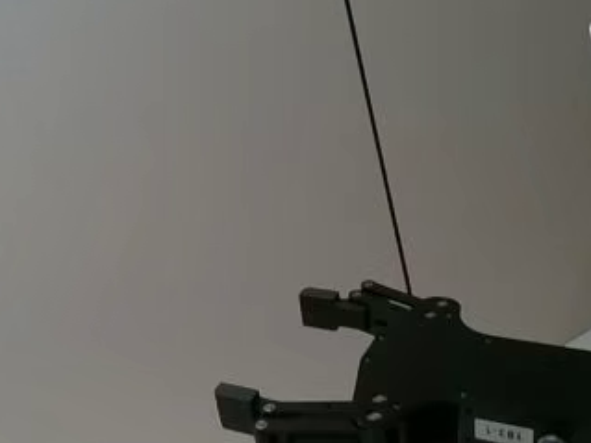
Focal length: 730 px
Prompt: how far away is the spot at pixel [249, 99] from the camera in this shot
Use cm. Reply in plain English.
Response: The spot at pixel [249, 99] sits 50.1 centimetres from the camera.

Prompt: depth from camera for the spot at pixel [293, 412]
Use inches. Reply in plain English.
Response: The spot at pixel [293, 412] appears at a camera distance of 10.2 inches.

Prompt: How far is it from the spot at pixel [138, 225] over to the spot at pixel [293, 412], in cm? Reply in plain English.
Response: The Euclidean distance from the spot at pixel [138, 225] to the spot at pixel [293, 412] measures 24.0 centimetres.

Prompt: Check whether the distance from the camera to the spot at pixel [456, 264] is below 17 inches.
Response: No

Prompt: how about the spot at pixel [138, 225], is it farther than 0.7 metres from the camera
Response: No

